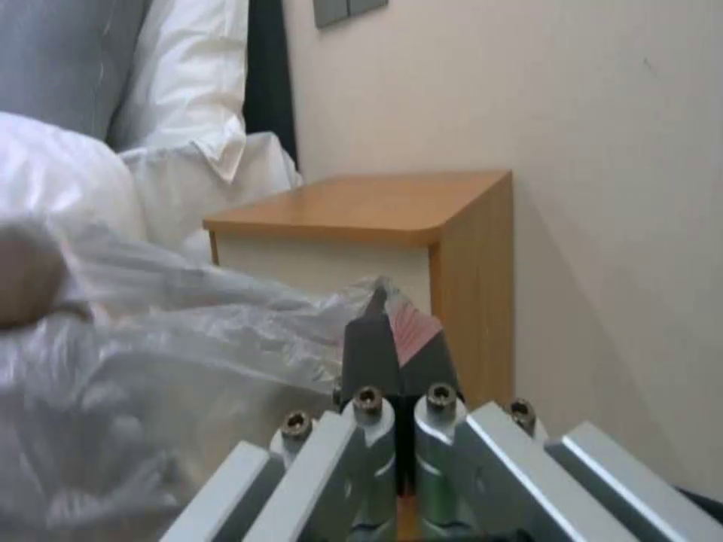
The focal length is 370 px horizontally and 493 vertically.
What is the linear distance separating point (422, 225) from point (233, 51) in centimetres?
58.9

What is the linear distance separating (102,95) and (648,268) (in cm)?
92.9

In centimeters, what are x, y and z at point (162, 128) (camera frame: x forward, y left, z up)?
(70.2, 38.7, 21.0)

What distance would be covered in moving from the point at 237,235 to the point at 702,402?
73.6cm

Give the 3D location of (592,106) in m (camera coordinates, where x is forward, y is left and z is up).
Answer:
(0.553, -0.351, 0.191)

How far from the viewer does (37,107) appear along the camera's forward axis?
571 millimetres

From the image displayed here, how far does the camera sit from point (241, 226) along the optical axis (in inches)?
20.45

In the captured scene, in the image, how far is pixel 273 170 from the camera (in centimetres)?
82.4

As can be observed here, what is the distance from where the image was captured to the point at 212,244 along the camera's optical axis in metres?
0.59

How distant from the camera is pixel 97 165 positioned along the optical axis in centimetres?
47.4

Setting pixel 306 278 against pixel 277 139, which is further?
pixel 277 139

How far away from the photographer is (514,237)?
26.09 inches

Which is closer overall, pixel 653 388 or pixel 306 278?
pixel 306 278

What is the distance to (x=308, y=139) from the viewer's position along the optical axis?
2.895 feet

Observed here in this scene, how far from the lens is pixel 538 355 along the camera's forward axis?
2.255 feet

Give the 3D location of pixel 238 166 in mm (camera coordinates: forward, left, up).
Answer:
(724, 246, 158)

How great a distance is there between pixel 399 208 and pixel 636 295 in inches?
16.28

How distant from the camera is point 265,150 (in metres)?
0.82

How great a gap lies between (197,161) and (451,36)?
1.605 feet

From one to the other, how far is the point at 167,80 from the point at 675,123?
2.783 feet

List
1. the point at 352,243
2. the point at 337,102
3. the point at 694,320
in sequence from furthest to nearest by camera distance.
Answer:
1. the point at 337,102
2. the point at 694,320
3. the point at 352,243

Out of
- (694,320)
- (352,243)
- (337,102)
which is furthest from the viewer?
(337,102)
